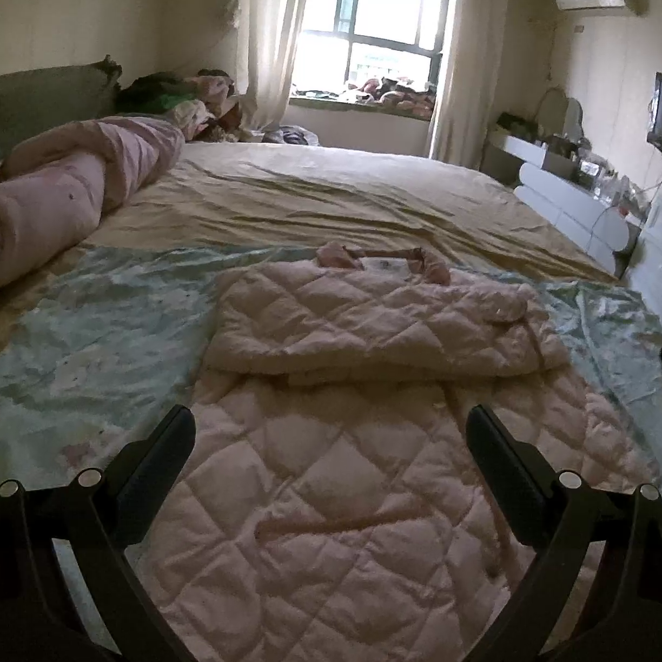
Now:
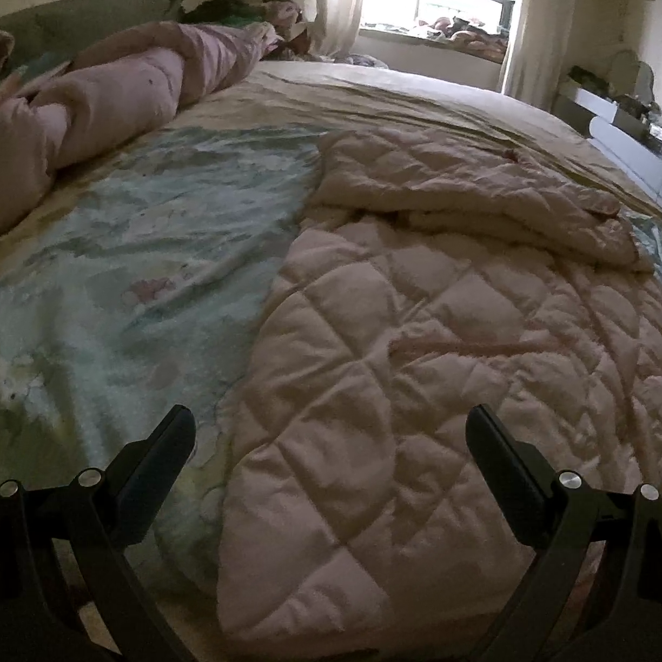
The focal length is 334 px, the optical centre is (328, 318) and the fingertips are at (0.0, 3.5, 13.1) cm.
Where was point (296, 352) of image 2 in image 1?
[182, 538]
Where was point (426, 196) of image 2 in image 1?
[302, 359]
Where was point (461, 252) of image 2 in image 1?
[335, 414]
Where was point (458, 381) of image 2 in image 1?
[308, 559]
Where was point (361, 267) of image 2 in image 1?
[236, 449]
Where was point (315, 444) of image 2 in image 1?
[202, 604]
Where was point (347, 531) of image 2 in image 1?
[232, 658]
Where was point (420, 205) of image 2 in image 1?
[298, 367]
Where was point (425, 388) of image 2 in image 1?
[281, 565]
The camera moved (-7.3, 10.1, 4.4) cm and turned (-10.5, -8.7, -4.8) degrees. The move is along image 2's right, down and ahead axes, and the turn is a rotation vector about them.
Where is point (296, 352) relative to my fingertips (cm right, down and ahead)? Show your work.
Same point in image 1: (182, 538)
Lens distortion: too large to triangulate
Estimated depth ≈ 19.9 cm
Right of the camera = (x - centre x) × depth / focal length = (296 - 328) × 19.9 / 334 = -1.9 cm
Down from the camera = (y - centre y) × depth / focal length = (352 - 318) × 19.9 / 334 = 2.0 cm
From the fingertips = (right, down, depth) - fingertips = (-1.9, 2.0, 19.9) - (0.0, 3.5, 13.1) = (-1.9, -1.5, 6.8) cm
Between the fingers? no
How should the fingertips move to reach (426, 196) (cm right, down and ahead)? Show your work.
Same point in image 1: (302, 359)
Lens distortion: too large to triangulate
Estimated depth ≈ 31.1 cm
Right of the camera ≈ 9.9 cm
Down from the camera ≈ -12.4 cm
From the fingertips = (right, down, depth) - fingertips = (9.9, -12.4, 31.1) - (0.0, 3.5, 13.1) = (9.9, -15.9, 18.0) cm
Between the fingers? no
